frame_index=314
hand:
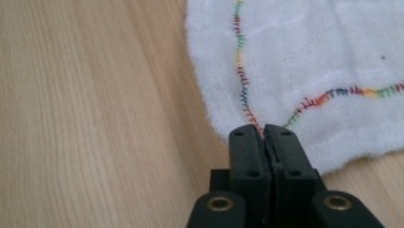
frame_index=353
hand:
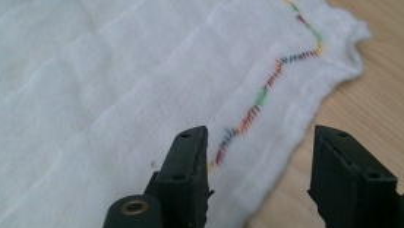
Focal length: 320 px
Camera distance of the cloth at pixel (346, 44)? The depth is 7.7 inches.
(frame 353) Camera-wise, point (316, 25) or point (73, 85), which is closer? Point (73, 85) is nearer the lens.
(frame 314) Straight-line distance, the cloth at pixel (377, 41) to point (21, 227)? I'd say 7.3 inches.
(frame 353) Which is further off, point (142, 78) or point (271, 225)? My answer is point (142, 78).
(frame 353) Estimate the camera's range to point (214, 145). That's 6.1 inches.
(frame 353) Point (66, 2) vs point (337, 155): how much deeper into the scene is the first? Something like 4.9 inches.
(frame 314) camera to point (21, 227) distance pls Maybe 5.0 inches.
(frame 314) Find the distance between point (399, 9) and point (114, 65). Approximately 6.3 inches.
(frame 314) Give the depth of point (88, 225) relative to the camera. Looks like 4.9 inches.
